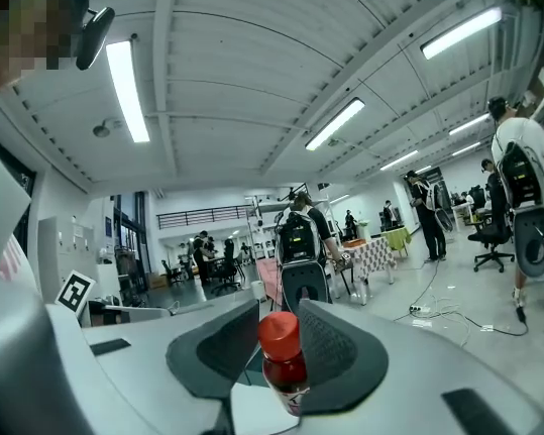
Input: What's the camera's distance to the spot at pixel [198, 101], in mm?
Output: 1588 mm.
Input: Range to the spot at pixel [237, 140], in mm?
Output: 2560 mm.
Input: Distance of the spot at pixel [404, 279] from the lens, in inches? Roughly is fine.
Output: 73 in.
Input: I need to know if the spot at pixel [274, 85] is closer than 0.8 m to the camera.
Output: No.
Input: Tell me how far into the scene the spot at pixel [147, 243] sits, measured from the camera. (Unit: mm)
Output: 5994 mm.
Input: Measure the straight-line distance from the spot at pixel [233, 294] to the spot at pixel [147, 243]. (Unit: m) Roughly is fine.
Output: 5.92 m.
